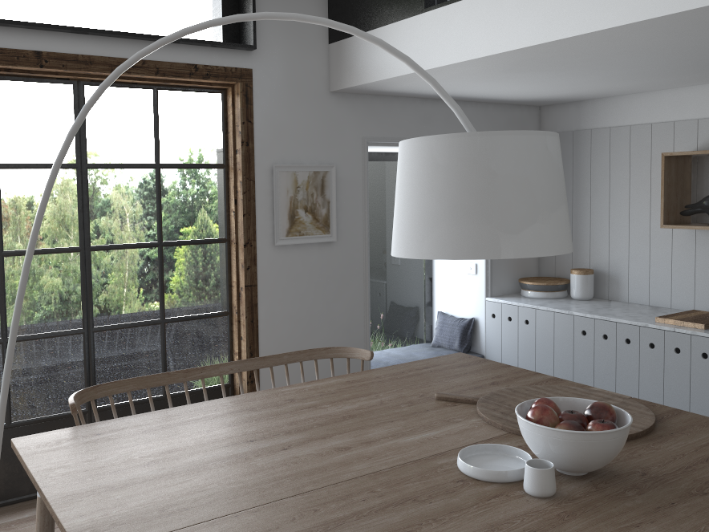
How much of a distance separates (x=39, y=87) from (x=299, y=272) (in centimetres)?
176

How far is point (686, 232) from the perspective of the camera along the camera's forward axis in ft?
14.8

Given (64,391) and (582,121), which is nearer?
(64,391)

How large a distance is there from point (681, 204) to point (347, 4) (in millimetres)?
2370

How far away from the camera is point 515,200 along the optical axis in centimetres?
161

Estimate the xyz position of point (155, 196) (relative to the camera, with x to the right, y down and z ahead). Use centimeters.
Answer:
(-110, -39, 386)

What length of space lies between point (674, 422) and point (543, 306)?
2331 millimetres

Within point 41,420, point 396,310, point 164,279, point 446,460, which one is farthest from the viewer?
point 396,310

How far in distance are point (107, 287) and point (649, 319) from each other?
3122mm

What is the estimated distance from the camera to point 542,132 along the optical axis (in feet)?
5.40

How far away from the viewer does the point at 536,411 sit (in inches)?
80.3

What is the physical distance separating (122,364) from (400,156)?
261 centimetres

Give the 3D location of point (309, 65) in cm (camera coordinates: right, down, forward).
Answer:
(-27, -120, 419)

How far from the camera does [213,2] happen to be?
12.9 ft

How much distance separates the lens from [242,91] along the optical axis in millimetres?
3950

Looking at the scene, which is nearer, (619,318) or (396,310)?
(619,318)

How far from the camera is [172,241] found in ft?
12.9

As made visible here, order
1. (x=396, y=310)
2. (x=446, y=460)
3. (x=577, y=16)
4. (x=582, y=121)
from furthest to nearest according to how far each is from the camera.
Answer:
(x=396, y=310) → (x=582, y=121) → (x=577, y=16) → (x=446, y=460)

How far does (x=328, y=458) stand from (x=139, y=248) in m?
2.11

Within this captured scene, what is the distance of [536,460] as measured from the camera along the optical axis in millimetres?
1947

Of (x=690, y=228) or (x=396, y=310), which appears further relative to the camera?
(x=396, y=310)

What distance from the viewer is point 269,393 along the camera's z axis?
285 centimetres

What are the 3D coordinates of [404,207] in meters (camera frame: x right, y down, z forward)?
(0.12, -0.14, 1.73)
